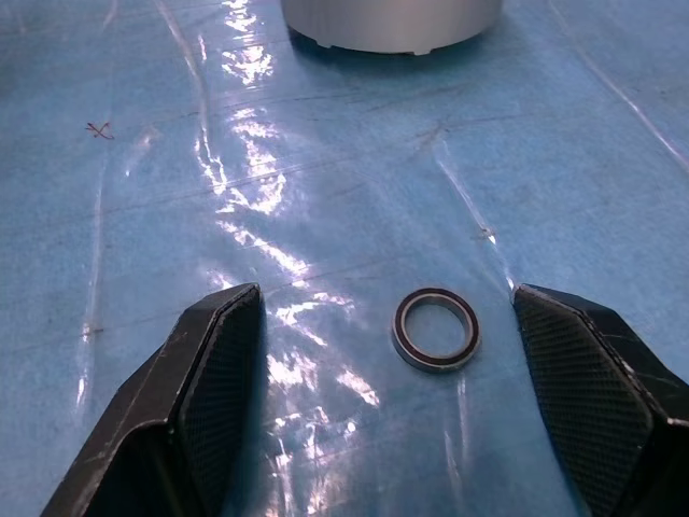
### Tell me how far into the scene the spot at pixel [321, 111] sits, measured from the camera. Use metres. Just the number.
0.151

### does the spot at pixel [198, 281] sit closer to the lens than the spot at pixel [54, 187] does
Yes.

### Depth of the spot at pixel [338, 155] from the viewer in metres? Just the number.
0.138

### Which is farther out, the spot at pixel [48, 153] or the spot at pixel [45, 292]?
spot at pixel [48, 153]

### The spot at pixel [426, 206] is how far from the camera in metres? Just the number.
0.125

